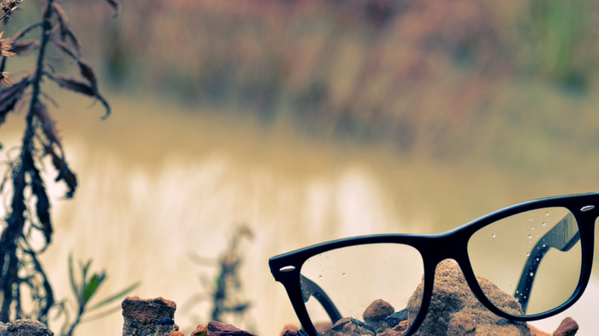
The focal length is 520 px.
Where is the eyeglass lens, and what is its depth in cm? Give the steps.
Pixel: (530, 257)
Opposite edges: (468, 253), (581, 261)
Span in pixels = sqrt((581 - 468)^2 + (261 - 253)^2) = 113 px
Physical span ≈ 5.0 cm
Depth = focal length * physical span / span in pixels = 520 * 5.0 / 113 = 23.0 cm
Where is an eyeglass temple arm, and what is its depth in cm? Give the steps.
Pixel: (543, 245)
Opposite edges: (515, 297), (573, 215)
Span in pixels = sqrt((573 - 515)^2 + (297 - 215)^2) = 100 px
Physical span ≈ 4.4 cm
Depth = focal length * physical span / span in pixels = 520 * 4.4 / 100 = 22.9 cm
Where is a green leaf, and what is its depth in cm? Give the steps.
Pixel: (114, 297)
Opposite edges: (88, 309), (139, 284)
Span in pixels = sqrt((139 - 88)^2 + (309 - 284)^2) = 57 px
Physical span ≈ 3.4 cm
Depth = focal length * physical span / span in pixels = 520 * 3.4 / 57 = 31.0 cm
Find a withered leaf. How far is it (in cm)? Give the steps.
Pixel: (41, 202)
Opposite edges: (33, 165), (49, 243)
Span in pixels = sqrt((49 - 33)^2 + (243 - 165)^2) = 80 px
Physical span ≈ 3.9 cm
Depth = focal length * physical span / span in pixels = 520 * 3.9 / 80 = 25.4 cm
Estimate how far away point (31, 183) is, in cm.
25.6
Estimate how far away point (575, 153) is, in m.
0.433
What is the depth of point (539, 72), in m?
0.435
